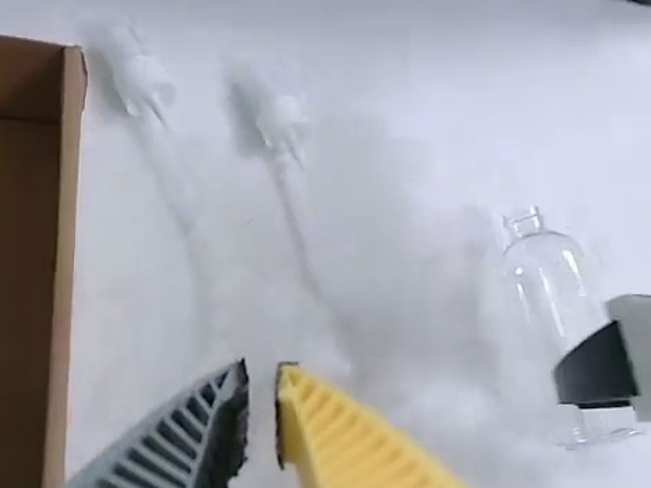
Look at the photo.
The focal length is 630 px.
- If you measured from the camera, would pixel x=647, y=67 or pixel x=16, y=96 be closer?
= pixel x=16, y=96
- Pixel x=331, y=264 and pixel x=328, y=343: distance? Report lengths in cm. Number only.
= 3.8
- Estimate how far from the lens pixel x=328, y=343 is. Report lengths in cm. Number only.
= 27.7
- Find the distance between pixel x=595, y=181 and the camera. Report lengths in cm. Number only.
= 37.2
